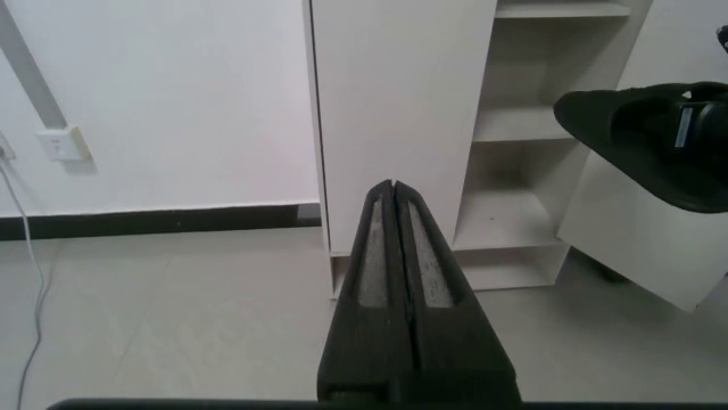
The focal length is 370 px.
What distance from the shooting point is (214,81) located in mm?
691

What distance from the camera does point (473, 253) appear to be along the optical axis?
80.8 centimetres

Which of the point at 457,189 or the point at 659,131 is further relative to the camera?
the point at 457,189

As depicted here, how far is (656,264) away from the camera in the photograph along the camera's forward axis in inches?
22.11

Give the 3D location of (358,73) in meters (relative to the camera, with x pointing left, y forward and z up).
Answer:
(0.003, 0.466, 0.171)

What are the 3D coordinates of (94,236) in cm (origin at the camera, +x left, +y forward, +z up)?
(61.6, 84.7, -6.2)

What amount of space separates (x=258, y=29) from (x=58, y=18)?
331mm

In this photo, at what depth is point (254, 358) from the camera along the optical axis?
64.1cm

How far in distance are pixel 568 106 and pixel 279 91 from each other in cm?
51.8

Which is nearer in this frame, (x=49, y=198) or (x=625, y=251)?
(x=625, y=251)

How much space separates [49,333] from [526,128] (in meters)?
0.936

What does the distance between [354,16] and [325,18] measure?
3.3 cm

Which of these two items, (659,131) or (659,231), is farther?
(659,231)

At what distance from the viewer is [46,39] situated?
633 mm

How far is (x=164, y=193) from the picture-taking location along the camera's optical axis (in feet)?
2.666

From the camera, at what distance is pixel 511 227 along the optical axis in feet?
2.353

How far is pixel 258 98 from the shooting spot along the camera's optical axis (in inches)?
28.16
